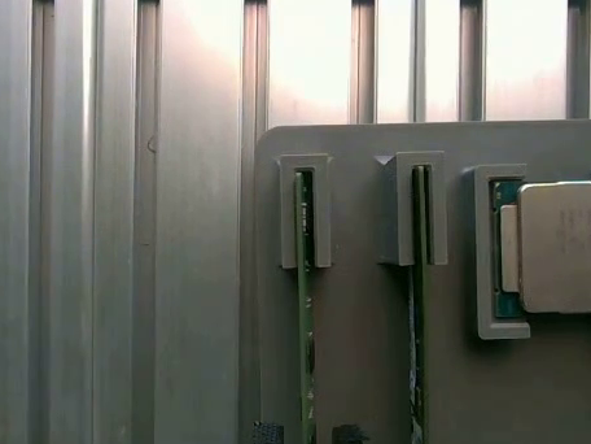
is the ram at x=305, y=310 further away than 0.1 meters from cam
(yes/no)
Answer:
yes
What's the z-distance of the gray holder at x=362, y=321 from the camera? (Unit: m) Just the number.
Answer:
0.179
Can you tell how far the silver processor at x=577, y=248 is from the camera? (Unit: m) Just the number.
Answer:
0.168
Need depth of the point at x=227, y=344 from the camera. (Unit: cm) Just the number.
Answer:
18.4
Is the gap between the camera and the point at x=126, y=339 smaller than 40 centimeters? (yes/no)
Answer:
yes
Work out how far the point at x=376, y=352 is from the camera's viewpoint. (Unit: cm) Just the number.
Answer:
17.9
